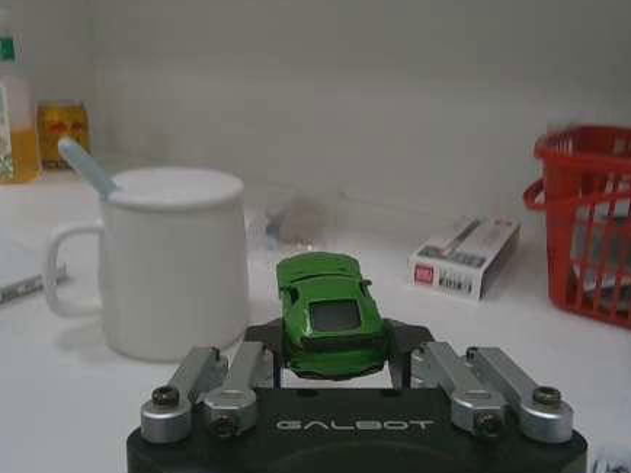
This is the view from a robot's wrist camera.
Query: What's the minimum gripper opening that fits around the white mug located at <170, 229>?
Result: ~11.1 cm
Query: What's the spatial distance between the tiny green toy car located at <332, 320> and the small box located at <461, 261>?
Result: ~24.9 cm
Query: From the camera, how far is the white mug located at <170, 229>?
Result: ~30.2 cm
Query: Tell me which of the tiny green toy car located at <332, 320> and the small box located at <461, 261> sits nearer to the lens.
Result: the tiny green toy car
